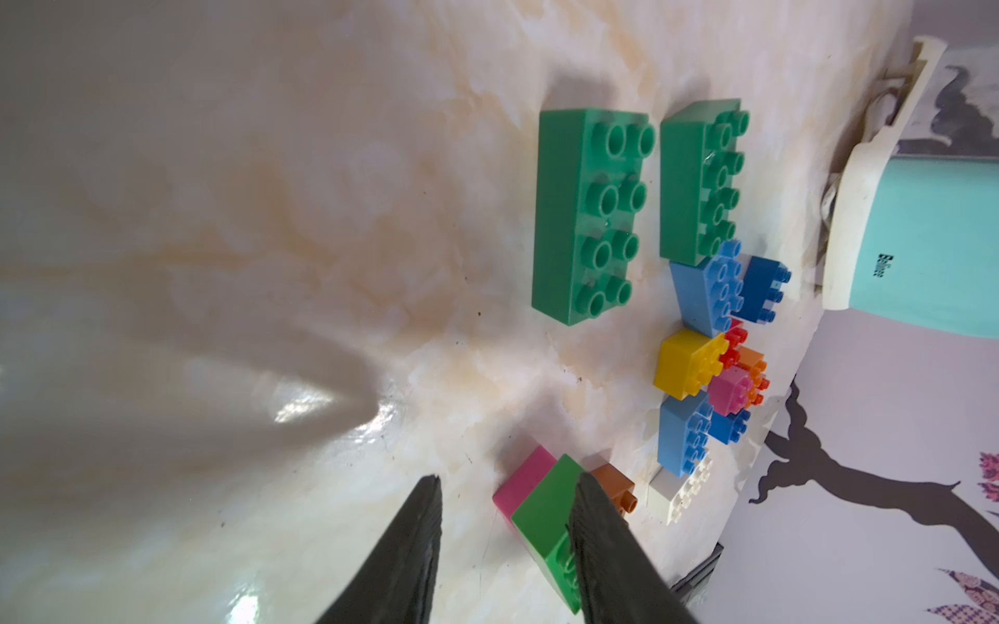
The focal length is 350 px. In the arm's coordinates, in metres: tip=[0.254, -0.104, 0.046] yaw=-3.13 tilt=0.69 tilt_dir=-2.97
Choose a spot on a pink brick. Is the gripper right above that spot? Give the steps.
Pink brick: at (521, 486)
Going straight down, the gripper lands at: (440, 428)
Error right in the picture ≈ 0.033 m
Error up in the picture ≈ -0.044 m
Picture right, in the arm's axes = (cos(yaw), sin(yaw)) = (cos(-3.13), sin(-3.13)) = (-1.000, -0.012)
Picture up, in the arm's axes = (-sin(yaw), cos(yaw)) = (0.012, -1.000)
Move = error right * picture right + error up * picture up = 0.033 * (-1.000, -0.012) + (-0.044) * (0.012, -1.000) = (-0.034, 0.044) m
New position = tip + move = (0.254, -0.104) + (-0.034, 0.044) = (0.220, -0.060) m
Distance to move = sqrt((-0.034)^2 + 0.044^2) = 0.056 m
Lined up (within 0.02 m)? 0.056 >= 0.02, so no
